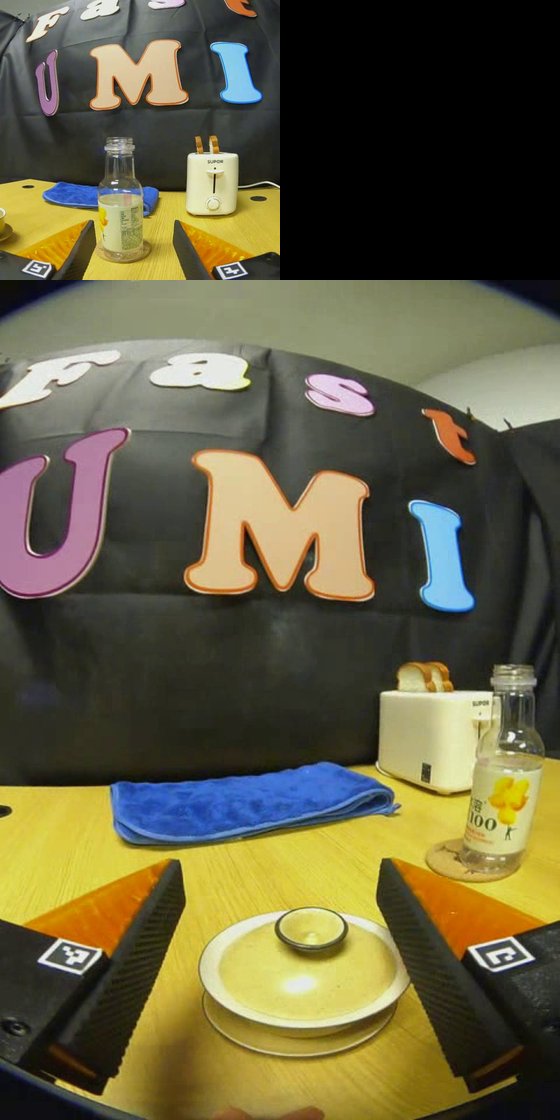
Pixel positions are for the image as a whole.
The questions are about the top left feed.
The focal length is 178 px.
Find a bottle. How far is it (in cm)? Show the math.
Position in the image: (120, 214)
Edges: (98, 199), (142, 199)
Span in pixels = 142 - 98 = 44 px
Physical span ~ 5.1 cm
Depth = focal length * physical span / span in pixels = 178 * 5.1 / 44 = 20.6 cm
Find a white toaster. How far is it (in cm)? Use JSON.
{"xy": [212, 184], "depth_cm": 34.5}
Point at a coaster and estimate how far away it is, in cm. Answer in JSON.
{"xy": [124, 255], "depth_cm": 19.6}
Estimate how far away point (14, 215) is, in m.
0.33
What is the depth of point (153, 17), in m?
0.57
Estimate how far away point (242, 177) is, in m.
0.53
